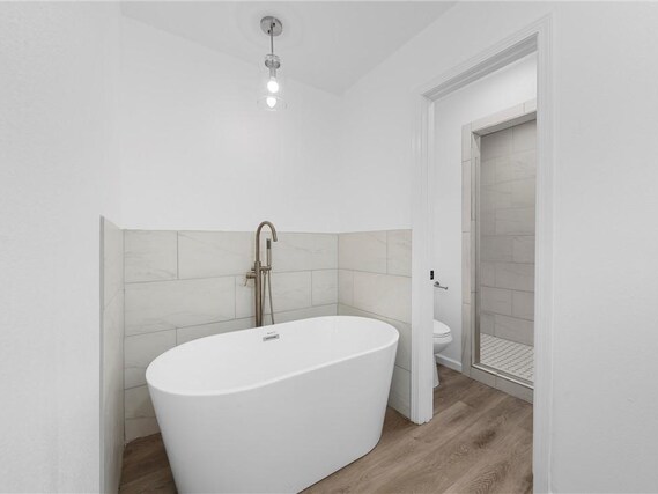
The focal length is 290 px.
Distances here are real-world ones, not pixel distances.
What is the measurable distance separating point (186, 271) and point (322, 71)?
1.76m

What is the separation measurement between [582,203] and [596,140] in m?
0.24

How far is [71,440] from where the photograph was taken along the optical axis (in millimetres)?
638

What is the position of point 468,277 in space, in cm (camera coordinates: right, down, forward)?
(122, 26, 244)

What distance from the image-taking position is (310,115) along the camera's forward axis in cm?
238

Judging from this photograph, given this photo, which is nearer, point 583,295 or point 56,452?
point 56,452

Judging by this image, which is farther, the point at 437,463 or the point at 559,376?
the point at 437,463

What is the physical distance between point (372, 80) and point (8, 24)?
217 cm

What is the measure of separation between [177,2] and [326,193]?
4.86 feet

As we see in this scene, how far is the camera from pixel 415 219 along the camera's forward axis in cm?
182

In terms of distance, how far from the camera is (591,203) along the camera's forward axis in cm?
106

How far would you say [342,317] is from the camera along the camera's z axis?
2109mm

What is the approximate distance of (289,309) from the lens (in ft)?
7.44

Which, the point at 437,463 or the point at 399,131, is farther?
the point at 399,131

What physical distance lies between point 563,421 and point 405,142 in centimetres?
168

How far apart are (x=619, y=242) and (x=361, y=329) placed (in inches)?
56.8

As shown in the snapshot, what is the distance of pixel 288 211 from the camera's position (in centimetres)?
228

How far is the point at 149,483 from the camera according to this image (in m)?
1.44

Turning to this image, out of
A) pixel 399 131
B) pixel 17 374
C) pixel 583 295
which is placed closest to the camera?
pixel 17 374

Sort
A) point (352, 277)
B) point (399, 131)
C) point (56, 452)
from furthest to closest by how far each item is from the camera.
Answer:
point (352, 277) → point (399, 131) → point (56, 452)

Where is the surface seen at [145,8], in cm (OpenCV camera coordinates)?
(-103, -135, 166)

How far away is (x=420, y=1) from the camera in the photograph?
61.8 inches

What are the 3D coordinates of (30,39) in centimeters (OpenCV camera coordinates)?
(-47, -33, 47)
